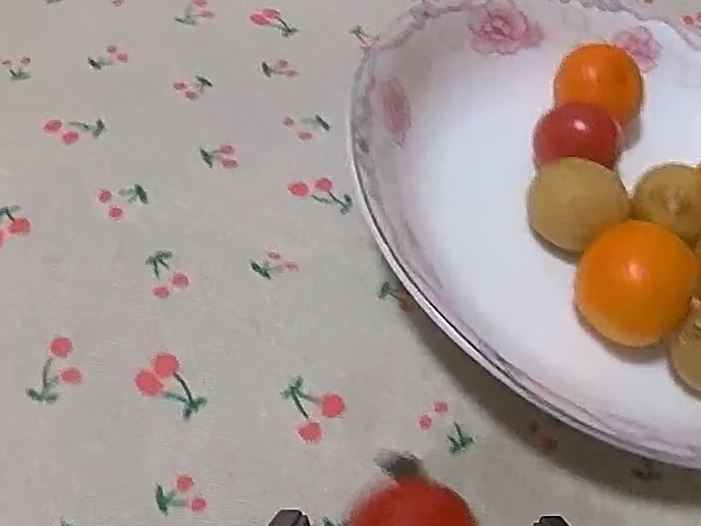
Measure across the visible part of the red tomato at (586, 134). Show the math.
Actual size ≈ 2.8 cm
Edge pixels: (534, 132), (622, 136)
Size in pixels = √((622 − 534)² + (136 − 132)²) = 88 px
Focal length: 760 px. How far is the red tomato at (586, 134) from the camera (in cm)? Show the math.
Depth = focal length × actual size ÷ size in pixels = 760 × 2.8 ÷ 88 = 24.2 cm
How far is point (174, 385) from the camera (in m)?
0.18
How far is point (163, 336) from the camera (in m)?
0.19
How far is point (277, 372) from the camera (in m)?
0.19
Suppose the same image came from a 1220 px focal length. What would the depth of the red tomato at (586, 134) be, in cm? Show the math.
Depth = focal length × actual size ÷ size in pixels = 1220 × 2.8 ÷ 88 = 38.8 cm
